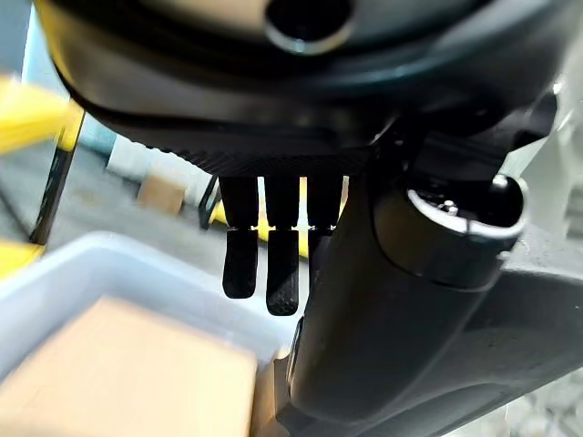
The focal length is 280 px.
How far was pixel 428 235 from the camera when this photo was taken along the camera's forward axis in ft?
0.202

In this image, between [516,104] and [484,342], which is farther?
[484,342]

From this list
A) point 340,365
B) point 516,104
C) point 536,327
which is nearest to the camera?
point 516,104

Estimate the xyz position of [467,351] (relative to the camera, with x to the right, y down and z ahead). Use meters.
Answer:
(0.073, 0.052, 0.119)

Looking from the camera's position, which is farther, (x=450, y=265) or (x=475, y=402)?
(x=475, y=402)

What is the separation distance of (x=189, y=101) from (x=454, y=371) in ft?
0.477

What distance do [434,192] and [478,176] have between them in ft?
0.036

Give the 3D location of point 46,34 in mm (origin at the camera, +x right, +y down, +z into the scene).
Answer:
(-55, -43, 59)

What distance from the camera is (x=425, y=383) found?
0.125 meters

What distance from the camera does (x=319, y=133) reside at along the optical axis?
62 millimetres

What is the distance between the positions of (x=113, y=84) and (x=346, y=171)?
0.211 feet

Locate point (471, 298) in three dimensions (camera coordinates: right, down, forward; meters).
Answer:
(0.042, 0.016, 0.068)

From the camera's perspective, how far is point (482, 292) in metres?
0.068

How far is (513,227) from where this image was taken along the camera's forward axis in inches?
2.47

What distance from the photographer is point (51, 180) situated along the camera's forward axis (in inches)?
27.67

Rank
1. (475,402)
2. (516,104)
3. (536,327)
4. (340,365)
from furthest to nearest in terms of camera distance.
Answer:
(475,402) > (536,327) > (340,365) > (516,104)

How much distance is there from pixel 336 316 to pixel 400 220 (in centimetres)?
3.7

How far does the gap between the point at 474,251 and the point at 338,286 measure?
1.40 inches

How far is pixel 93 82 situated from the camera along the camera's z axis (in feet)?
0.201

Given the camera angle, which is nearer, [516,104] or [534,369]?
[516,104]

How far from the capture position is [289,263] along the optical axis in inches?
5.79

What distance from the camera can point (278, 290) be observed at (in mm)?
142

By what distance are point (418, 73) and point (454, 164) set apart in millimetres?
21
